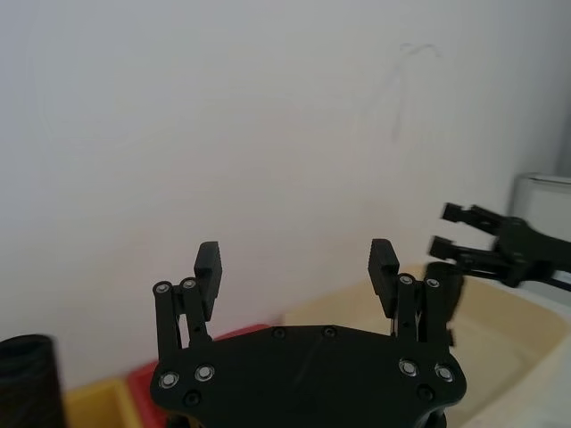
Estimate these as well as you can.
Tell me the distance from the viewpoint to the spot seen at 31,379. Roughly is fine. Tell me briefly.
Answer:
0.24 meters, roughly.
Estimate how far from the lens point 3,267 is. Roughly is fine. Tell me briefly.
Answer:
Depth: 0.29 meters.
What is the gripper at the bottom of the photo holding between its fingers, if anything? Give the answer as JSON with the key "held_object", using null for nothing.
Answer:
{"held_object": null}
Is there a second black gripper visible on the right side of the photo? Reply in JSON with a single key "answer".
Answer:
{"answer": "yes"}
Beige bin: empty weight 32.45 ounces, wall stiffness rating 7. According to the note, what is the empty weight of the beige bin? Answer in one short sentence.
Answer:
The beige bin's empty weight is 32.45 ounces.
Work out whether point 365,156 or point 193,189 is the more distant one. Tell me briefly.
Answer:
Point 365,156, I'd say.
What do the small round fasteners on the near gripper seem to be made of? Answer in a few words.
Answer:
Shiny metal
